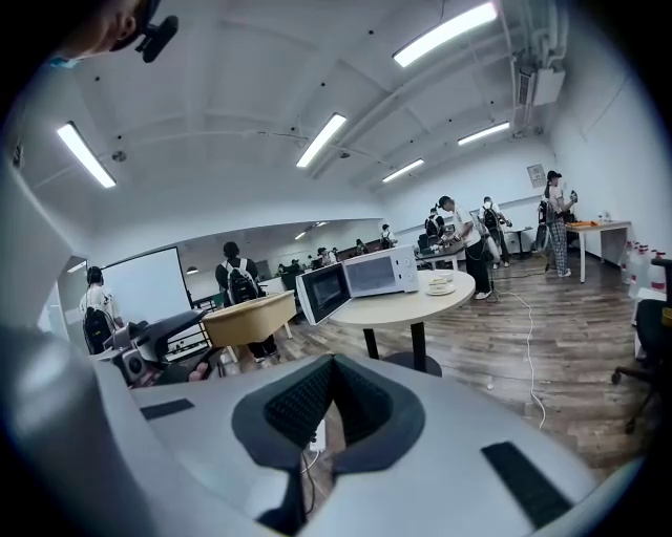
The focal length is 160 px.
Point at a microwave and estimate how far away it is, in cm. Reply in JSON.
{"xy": [362, 278], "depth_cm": 92.9}
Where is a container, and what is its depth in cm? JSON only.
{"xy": [249, 318], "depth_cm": 18.1}
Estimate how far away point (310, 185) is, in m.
3.860
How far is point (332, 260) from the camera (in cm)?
456.2
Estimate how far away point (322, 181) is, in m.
4.110
